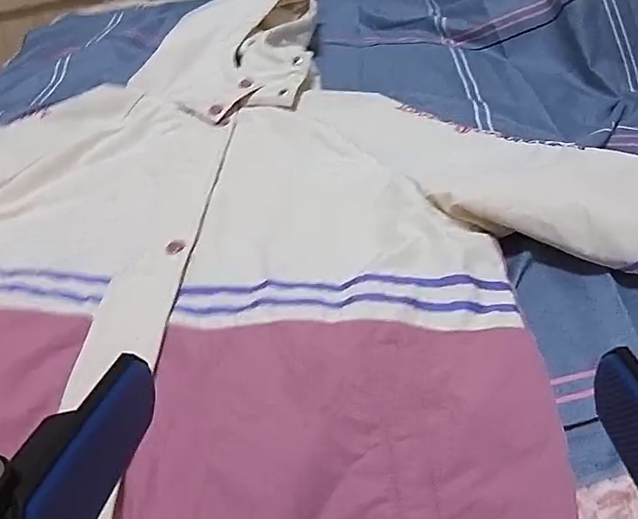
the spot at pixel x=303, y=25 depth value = 67.3 centimetres.
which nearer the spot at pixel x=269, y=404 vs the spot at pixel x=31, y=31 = The spot at pixel x=269, y=404.
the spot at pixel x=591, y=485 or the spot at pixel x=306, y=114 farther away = The spot at pixel x=306, y=114.
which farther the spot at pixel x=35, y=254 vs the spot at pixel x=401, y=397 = The spot at pixel x=35, y=254.
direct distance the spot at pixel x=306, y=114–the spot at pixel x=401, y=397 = 34.6 centimetres.
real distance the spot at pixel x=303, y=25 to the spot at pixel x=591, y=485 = 63.8 centimetres.
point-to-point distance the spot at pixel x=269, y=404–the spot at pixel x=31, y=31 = 101.7 centimetres.
